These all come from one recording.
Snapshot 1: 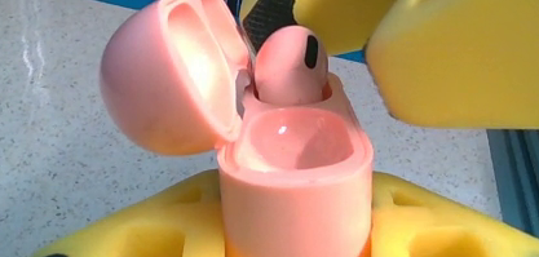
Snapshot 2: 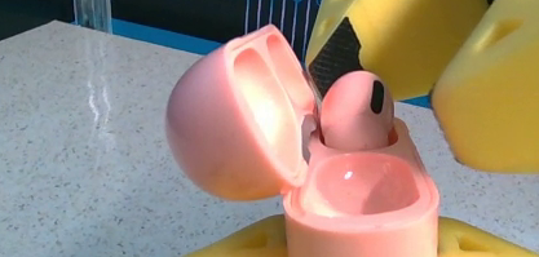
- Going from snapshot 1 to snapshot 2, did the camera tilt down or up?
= up
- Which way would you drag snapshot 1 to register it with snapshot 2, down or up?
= down
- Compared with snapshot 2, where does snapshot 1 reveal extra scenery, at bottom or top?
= bottom
